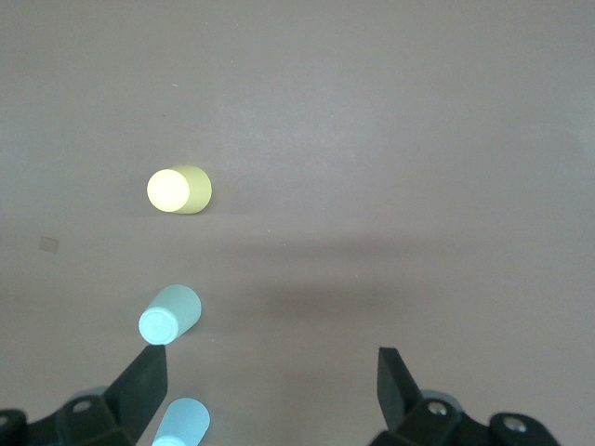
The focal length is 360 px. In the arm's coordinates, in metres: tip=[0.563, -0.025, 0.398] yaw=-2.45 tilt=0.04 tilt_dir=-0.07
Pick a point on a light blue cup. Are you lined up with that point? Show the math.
Light blue cup: at (177, 308)
Going straight down, the gripper lands at: (297, 239)
Offset right in the picture ≈ -0.174 m
Offset up in the picture ≈ -0.091 m
Picture right, in the arm's axes = (cos(yaw), sin(yaw)) = (cos(-2.45), sin(-2.45)) = (-0.770, -0.638)
Picture up, in the arm's axes = (-sin(yaw), cos(yaw)) = (0.638, -0.770)
Move = offset right × picture right + offset up × picture up = -0.174 × (-0.770, -0.638) + (-0.091) × (0.638, -0.770) = (0.076, 0.181) m
New position = tip + move = (0.563, -0.025) + (0.076, 0.181) = (0.639, 0.156) m
Length of the move = √(0.076² + 0.181²) = 0.196 m
Lined up (within 0.02 m)? 0.196 ≥ 0.02, so no
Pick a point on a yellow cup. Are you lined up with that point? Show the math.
Yellow cup: at (180, 190)
Going straight down, the gripper lands at: (297, 239)
Offset right in the picture ≈ -0.151 m
Offset up in the picture ≈ 0.080 m
Picture right, in the arm's axes = (cos(yaw), sin(yaw)) = (cos(-2.45), sin(-2.45)) = (-0.770, -0.638)
Picture up, in the arm's axes = (-sin(yaw), cos(yaw)) = (0.638, -0.770)
Move = offset right × picture right + offset up × picture up = -0.151 × (-0.770, -0.638) + 0.080 × (0.638, -0.770) = (0.167, 0.035) m
New position = tip + move = (0.563, -0.025) + (0.167, 0.035) = (0.730, 0.010) m
Length of the move = √(0.167² + 0.035²) = 0.171 m
Lined up (within 0.02 m)? 0.171 ≥ 0.02, so no
